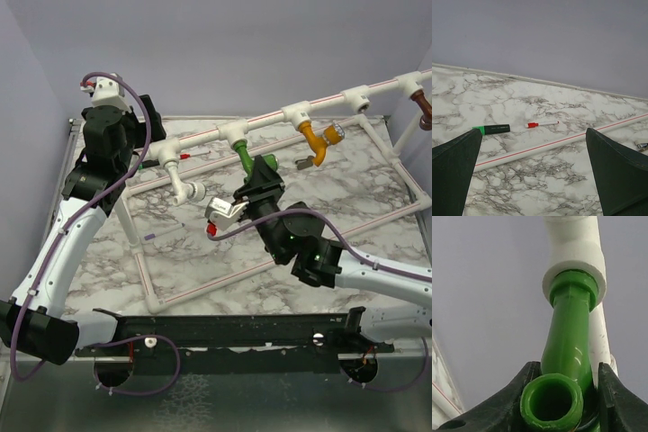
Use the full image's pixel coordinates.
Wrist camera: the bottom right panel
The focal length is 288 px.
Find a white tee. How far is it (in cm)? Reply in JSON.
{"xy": [575, 249], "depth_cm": 16.5}
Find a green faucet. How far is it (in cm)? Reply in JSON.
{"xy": [568, 337], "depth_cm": 12.4}
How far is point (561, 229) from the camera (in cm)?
16.6
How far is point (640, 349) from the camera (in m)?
0.686
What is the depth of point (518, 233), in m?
0.591
